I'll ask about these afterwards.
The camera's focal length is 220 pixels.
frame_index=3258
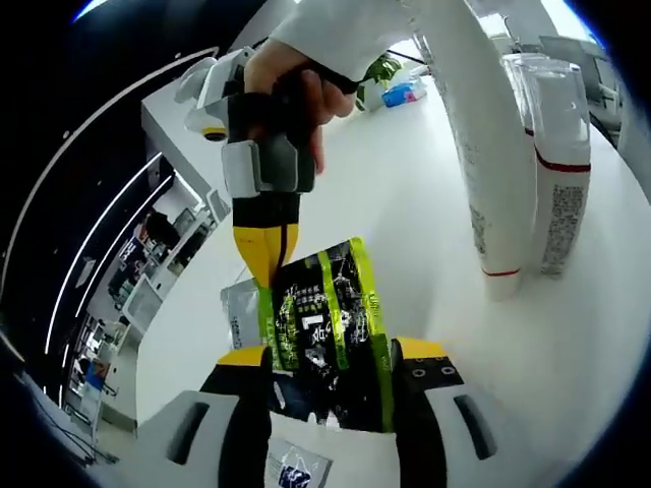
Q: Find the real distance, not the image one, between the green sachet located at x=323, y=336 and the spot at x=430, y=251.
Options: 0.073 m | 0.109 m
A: 0.109 m
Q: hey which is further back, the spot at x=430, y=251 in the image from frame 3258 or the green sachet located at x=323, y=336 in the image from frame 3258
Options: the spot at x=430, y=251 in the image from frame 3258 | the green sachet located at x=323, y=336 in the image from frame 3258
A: the spot at x=430, y=251 in the image from frame 3258
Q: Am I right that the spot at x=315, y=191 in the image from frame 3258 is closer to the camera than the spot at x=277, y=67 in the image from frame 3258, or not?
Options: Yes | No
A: No
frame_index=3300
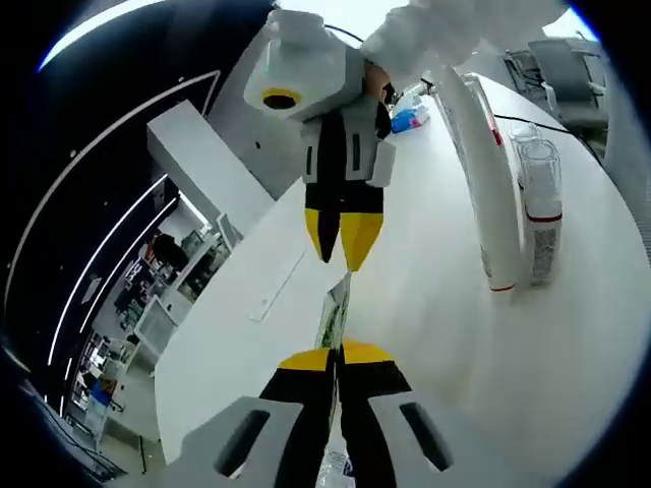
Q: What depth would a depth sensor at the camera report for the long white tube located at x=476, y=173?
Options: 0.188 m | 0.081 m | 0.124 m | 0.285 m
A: 0.081 m
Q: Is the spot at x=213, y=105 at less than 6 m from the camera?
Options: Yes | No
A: Yes
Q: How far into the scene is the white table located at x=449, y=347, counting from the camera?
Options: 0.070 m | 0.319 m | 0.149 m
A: 0.149 m
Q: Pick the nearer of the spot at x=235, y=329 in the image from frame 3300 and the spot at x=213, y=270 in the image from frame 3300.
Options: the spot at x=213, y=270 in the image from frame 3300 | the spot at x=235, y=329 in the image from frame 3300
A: the spot at x=235, y=329 in the image from frame 3300
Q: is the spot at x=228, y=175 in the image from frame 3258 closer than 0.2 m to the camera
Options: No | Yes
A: Yes
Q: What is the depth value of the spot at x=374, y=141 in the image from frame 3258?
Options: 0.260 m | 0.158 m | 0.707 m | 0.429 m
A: 0.429 m
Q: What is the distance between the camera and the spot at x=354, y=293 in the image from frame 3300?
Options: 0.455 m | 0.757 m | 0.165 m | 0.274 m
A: 0.274 m
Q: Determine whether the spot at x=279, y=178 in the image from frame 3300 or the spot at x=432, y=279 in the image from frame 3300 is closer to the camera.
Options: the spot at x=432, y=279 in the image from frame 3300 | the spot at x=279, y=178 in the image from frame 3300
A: the spot at x=432, y=279 in the image from frame 3300
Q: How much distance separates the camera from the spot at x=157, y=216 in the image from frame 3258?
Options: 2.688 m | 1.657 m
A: 2.688 m
